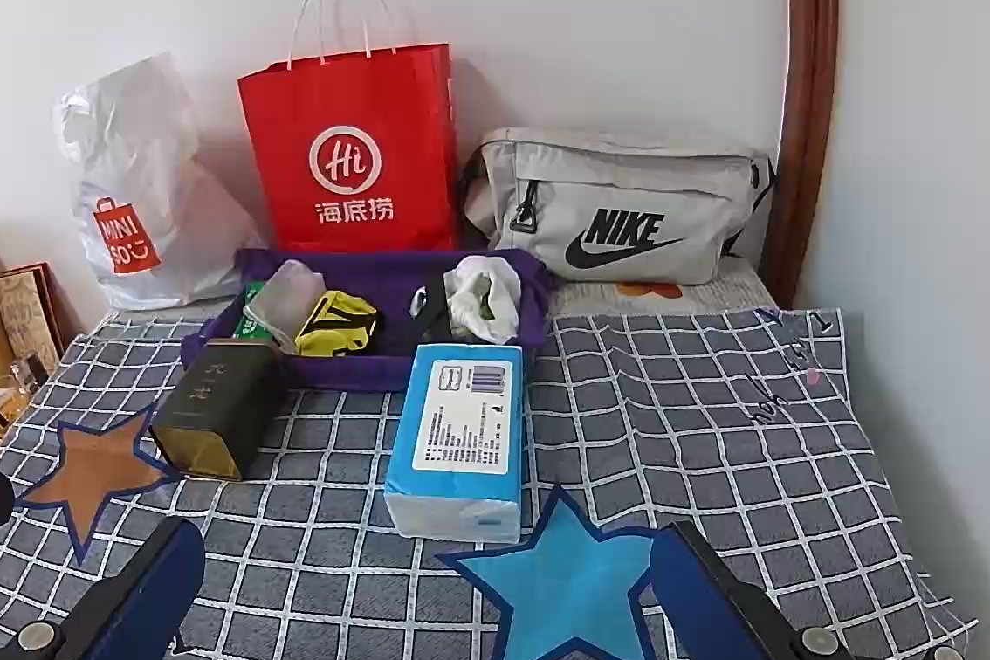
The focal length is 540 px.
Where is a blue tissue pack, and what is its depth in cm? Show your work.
Location: (453, 478)
Endpoints: (396, 439), (522, 445)
Size in the image = sqrt((522 - 396)^2 + (445 - 439)^2) = 126 px
Physical size ≈ 8.8 cm
Depth = focal length * physical size / size in the image = 540 * 8.8 / 126 = 37.7 cm
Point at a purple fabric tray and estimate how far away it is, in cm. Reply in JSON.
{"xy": [385, 278], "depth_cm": 64.4}
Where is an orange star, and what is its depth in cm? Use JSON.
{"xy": [99, 467], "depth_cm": 44.5}
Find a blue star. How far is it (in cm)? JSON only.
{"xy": [565, 589], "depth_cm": 32.6}
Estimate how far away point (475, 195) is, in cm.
63.3
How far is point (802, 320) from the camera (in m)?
0.52
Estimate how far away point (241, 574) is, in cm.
35.8
